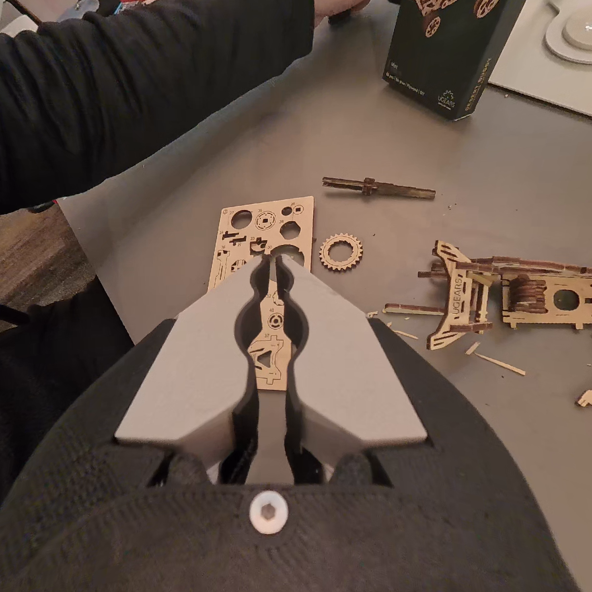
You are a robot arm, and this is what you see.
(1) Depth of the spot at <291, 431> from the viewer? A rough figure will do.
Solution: Depth: 8 centimeters.
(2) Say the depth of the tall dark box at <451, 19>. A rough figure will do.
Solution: Estimated at 25 centimeters.
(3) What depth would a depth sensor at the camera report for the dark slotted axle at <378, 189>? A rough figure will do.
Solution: Maybe 27 centimeters.
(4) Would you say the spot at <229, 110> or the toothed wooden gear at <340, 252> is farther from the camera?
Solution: It's the spot at <229, 110>.
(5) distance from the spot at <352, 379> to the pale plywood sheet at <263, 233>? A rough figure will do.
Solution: ~22 centimeters
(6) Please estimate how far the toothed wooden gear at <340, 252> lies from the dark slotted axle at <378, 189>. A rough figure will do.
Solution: Around 6 centimeters.
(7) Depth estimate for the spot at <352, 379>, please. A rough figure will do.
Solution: 8 centimeters or so.
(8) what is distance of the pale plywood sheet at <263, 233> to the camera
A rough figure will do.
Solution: Estimated at 29 centimeters.
